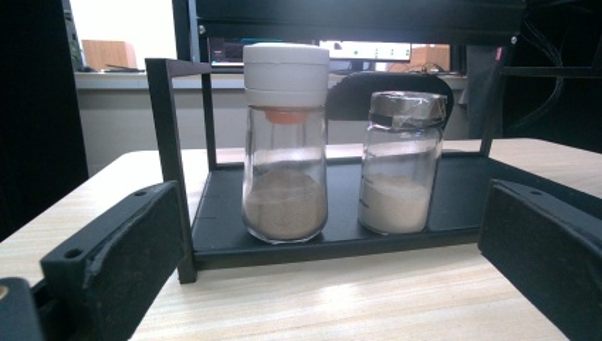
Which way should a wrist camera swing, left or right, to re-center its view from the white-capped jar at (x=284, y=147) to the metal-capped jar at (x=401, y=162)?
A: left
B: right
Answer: B
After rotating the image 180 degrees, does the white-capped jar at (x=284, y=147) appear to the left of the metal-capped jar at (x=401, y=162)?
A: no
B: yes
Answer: A
